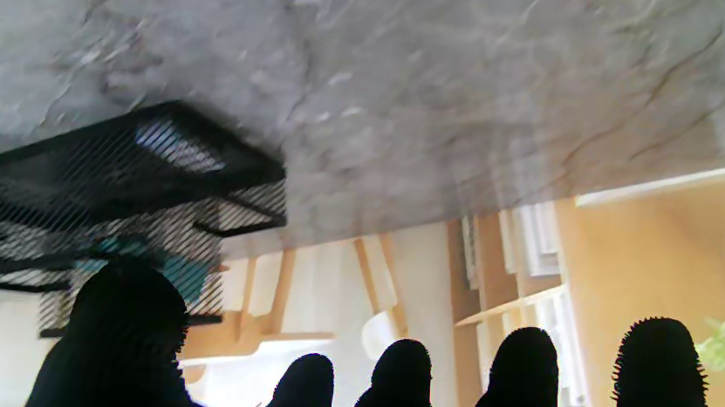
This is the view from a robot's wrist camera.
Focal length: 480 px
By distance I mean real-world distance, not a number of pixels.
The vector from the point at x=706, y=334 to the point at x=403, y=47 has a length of 36.0 cm.
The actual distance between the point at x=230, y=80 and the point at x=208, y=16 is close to 4.3 cm.
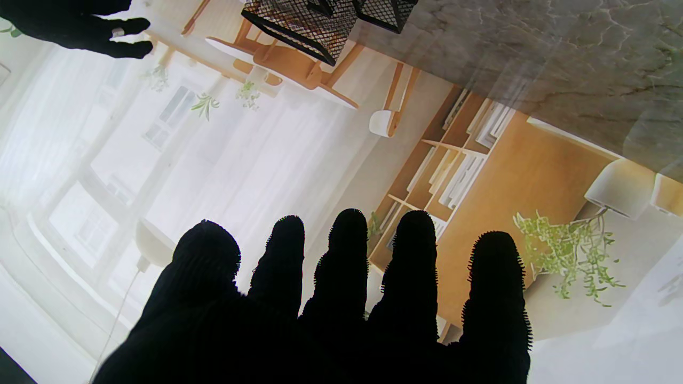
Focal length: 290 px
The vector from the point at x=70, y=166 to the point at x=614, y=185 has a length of 109.1 cm.
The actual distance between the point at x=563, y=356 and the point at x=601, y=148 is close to 32.1 cm.
